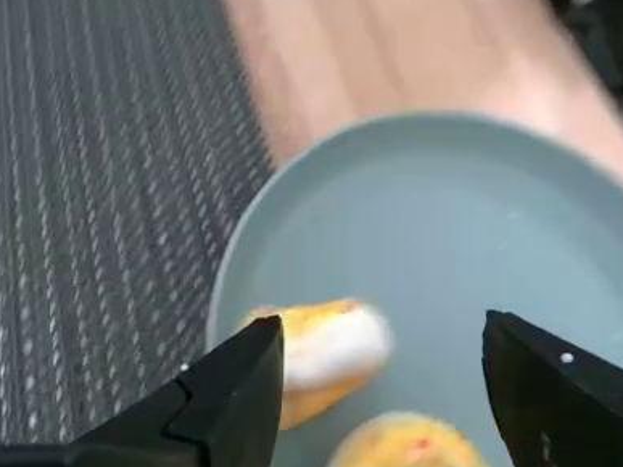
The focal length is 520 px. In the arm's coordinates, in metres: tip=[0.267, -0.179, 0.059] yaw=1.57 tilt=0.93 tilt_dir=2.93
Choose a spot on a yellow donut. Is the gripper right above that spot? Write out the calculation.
Yellow donut: pixel (403, 450)
Where the gripper would land: (332, 377)
Gap right in the picture ≈ 0.021 m
Gap up in the picture ≈ -0.017 m
Picture right, in the arm's axes = (cos(yaw), sin(yaw)) = (cos(1.57), sin(1.57)) = (0.001, 1.000)
Picture up, in the arm's axes = (-sin(yaw), cos(yaw)) = (-1.000, 0.001)
Move = gap right × picture right + gap up × picture up = 0.021 × (0.001, 1.000) + (-0.017) × (-1.000, 0.001) = (0.017, 0.021) m
New position = tip + move = (0.267, -0.179) + (0.017, 0.021) = (0.284, -0.158) m
Distance to move = √(0.017² + 0.021²) = 0.027 m
Lined up (within 0.02 m)? 0.027 ≥ 0.02, so no
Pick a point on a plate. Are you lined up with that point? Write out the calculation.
Plate: pixel (440, 216)
Where the gripper would land: (332, 377)
Gap right in the picture ≈ 0.049 m
Gap up in the picture ≈ 0.073 m
Picture right, in the arm's axes = (cos(yaw), sin(yaw)) = (cos(1.57), sin(1.57)) = (0.001, 1.000)
Picture up, in the arm's axes = (-sin(yaw), cos(yaw)) = (-1.000, 0.001)
Move = gap right × picture right + gap up × picture up = 0.049 × (0.001, 1.000) + 0.073 × (-1.000, 0.001) = (-0.073, 0.049) m
New position = tip + move = (0.267, -0.179) + (-0.073, 0.049) = (0.194, -0.130) m
Distance to move = √((-0.073)² + 0.049²) = 0.088 m
Lined up (within 0.02 m)? 0.088 ≥ 0.02, so no
